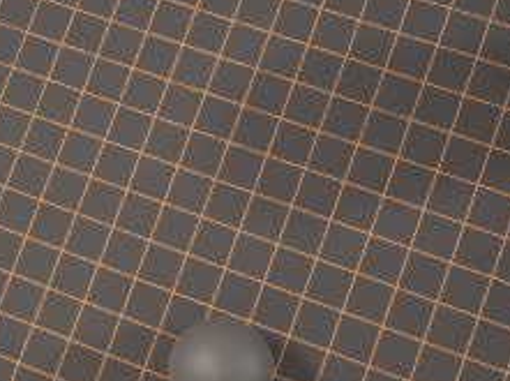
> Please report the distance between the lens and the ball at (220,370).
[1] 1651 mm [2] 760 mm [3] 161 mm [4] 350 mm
3
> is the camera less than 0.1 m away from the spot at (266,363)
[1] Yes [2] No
2
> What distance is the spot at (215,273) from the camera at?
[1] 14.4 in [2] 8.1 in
2
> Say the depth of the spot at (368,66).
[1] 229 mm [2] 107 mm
1
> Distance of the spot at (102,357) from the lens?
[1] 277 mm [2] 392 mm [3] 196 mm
3
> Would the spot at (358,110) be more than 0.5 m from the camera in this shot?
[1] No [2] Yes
1
